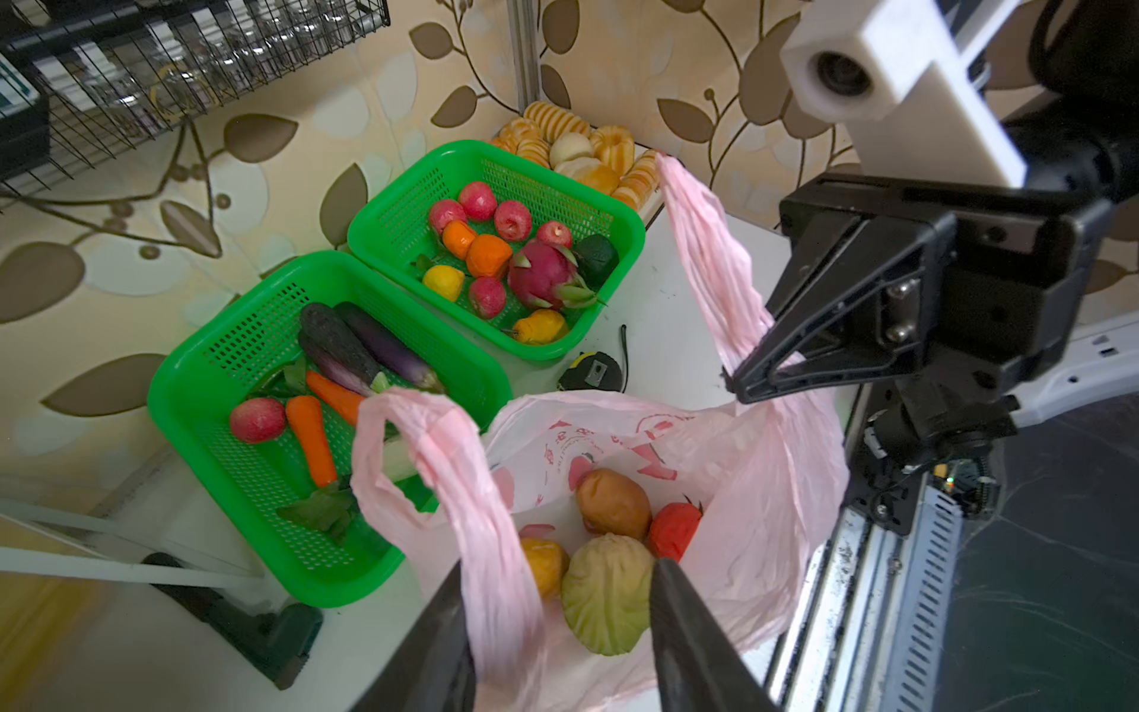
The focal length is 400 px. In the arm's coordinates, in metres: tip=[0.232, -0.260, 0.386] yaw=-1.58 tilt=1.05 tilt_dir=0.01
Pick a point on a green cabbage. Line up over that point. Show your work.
Green cabbage: at (607, 601)
Going straight down, the gripper lands at: (577, 623)
Offset right in the image ≈ 0.027 m
Offset up in the image ≈ 0.015 m
Image right, in the arm's axes = (cos(yaw), sin(yaw)) = (cos(-1.58), sin(-1.58)) = (-0.009, -1.000)
Image up, in the arm's axes = (-sin(yaw), cos(yaw)) = (1.000, -0.009)
Move = offset right × image right + offset up × image up = 0.027 × (-0.009, -1.000) + 0.015 × (1.000, -0.009) = (0.015, -0.027) m
Target = tip + move = (0.232, -0.260) + (0.015, -0.027) = (0.247, -0.287) m
Length of the move = √(0.015² + (-0.027)²) = 0.031 m
Lined up before moving (within 0.02 m)? 0.031 ≥ 0.02, so no
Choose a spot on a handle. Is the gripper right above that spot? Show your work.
Handle: at (499, 555)
Going straight down, the gripper lands at: (577, 623)
Offset right in the image ≈ -0.012 m
Offset up in the image ≈ 0.004 m
Image right, in the arm's axes = (cos(yaw), sin(yaw)) = (cos(-1.58), sin(-1.58)) = (-0.009, -1.000)
Image up, in the arm's axes = (-sin(yaw), cos(yaw)) = (1.000, -0.009)
Move = offset right × image right + offset up × image up = -0.012 × (-0.009, -1.000) + 0.004 × (1.000, -0.009) = (0.004, 0.012) m
Target = tip + move = (0.232, -0.260) + (0.004, 0.012) = (0.236, -0.248) m
Length of the move = √(0.004² + 0.012²) = 0.013 m
Lined up (within 0.02 m)? 0.013 < 0.02, so yes
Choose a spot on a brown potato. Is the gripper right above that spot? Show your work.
Brown potato: at (613, 502)
Going straight down, the gripper lands at: (577, 623)
Offset right in the image ≈ 0.038 m
Offset up in the image ≈ 0.094 m
Image right, in the arm's axes = (cos(yaw), sin(yaw)) = (cos(-1.58), sin(-1.58)) = (-0.009, -1.000)
Image up, in the arm's axes = (-sin(yaw), cos(yaw)) = (1.000, -0.009)
Move = offset right × image right + offset up × image up = 0.038 × (-0.009, -1.000) + 0.094 × (1.000, -0.009) = (0.094, -0.039) m
Target = tip + move = (0.232, -0.260) + (0.094, -0.039) = (0.326, -0.299) m
Length of the move = √(0.094² + (-0.039)²) = 0.102 m
Lined up (within 0.02 m)? 0.102 ≥ 0.02, so no
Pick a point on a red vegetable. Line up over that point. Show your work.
Red vegetable: at (675, 530)
Going straight down, the gripper lands at: (577, 623)
Offset right in the image ≈ 0.093 m
Offset up in the image ≈ 0.067 m
Image right, in the arm's axes = (cos(yaw), sin(yaw)) = (cos(-1.58), sin(-1.58)) = (-0.009, -1.000)
Image up, in the arm's axes = (-sin(yaw), cos(yaw)) = (1.000, -0.009)
Move = offset right × image right + offset up × image up = 0.093 × (-0.009, -1.000) + 0.067 × (1.000, -0.009) = (0.066, -0.094) m
Target = tip + move = (0.232, -0.260) + (0.066, -0.094) = (0.298, -0.354) m
Length of the move = √(0.066² + (-0.094)²) = 0.115 m
Lined up before moving (within 0.02 m)? 0.115 ≥ 0.02, so no
